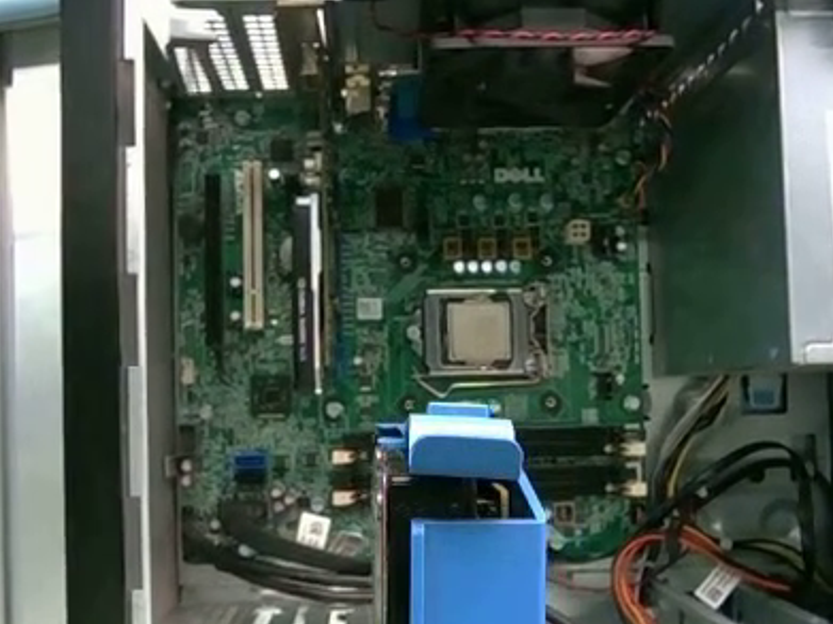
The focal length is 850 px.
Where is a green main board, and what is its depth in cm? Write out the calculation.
Position in the image: (503, 211)
Edge pixels: (179, 325), (641, 319)
Size in the image = √((641 - 179)² + (325 - 319)²) = 462 px
Physical size ≈ 24.3 cm
Depth = focal length × physical size / size in the image = 850 × 24.3 / 462 = 44.7 cm
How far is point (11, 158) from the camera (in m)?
0.456
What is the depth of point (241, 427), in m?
0.435
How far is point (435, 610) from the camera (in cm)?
12.1
